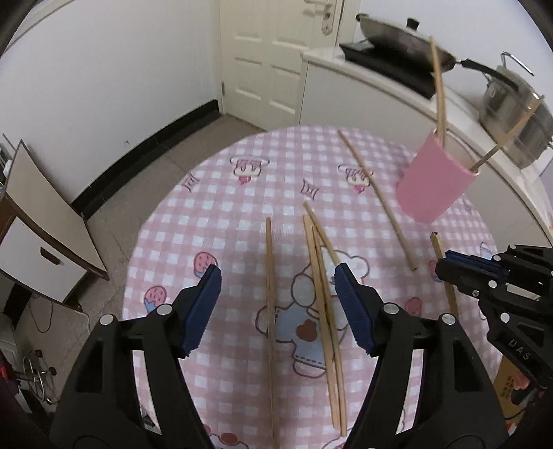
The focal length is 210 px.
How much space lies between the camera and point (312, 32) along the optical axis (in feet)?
2.43

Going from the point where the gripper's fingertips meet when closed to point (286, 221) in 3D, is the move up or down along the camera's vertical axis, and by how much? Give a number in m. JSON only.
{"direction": "up", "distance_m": 0.025}

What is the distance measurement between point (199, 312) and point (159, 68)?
148.2 centimetres

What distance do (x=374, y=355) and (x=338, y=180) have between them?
0.24 m

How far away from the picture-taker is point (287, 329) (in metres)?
0.17

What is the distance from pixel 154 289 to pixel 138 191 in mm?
1212

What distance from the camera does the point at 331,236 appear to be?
23.2cm

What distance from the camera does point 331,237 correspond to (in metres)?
0.23

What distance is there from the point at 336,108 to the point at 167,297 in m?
0.55

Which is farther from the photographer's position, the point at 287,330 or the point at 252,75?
the point at 252,75

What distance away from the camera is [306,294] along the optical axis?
0.20 metres

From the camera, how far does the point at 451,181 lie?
7.09 inches

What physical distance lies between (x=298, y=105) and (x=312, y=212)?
1.489 ft

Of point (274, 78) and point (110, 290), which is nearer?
point (110, 290)

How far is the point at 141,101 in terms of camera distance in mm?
1019

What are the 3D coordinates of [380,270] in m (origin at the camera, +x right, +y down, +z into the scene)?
(0.112, 0.063, 0.211)

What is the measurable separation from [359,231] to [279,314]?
0.427 ft

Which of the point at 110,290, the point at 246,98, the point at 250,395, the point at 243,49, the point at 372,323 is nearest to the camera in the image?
the point at 372,323

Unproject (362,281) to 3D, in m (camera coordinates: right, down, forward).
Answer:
(0.088, 0.072, 0.204)

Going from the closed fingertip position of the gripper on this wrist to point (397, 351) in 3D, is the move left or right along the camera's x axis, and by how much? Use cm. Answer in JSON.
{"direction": "right", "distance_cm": 4.0}

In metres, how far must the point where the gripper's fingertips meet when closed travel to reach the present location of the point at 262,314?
0.08

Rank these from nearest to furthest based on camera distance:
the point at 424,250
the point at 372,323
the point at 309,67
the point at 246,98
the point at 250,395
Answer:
the point at 372,323
the point at 250,395
the point at 424,250
the point at 309,67
the point at 246,98

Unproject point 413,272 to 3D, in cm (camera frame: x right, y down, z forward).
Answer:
(15.9, 7.0, 20.9)

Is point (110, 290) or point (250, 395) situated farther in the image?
point (110, 290)

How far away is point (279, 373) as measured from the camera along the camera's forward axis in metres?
0.15

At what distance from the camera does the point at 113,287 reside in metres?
0.79

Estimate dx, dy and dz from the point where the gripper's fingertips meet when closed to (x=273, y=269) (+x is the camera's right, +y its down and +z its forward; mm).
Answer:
(-4, 22, 77)
